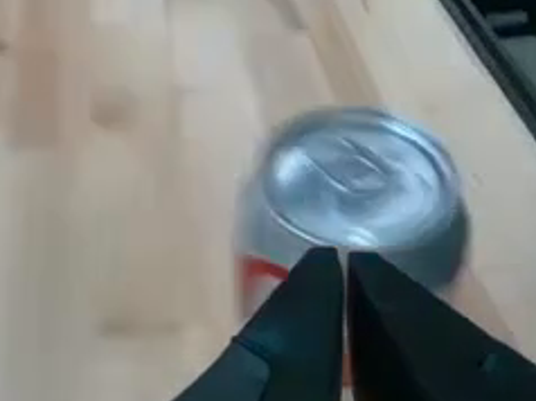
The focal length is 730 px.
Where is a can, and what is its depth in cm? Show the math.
Location: (352, 188)
Edge pixels: (240, 219), (459, 191)
Apparent size = √((459 - 240)² + (219 - 191)²) = 221 px
Physical size ≈ 5.8 cm
Depth = focal length × physical size / apparent size = 730 × 5.8 / 221 = 19.2 cm
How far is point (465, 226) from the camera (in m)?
0.19
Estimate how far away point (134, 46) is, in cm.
44.6
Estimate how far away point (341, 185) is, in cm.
19.0
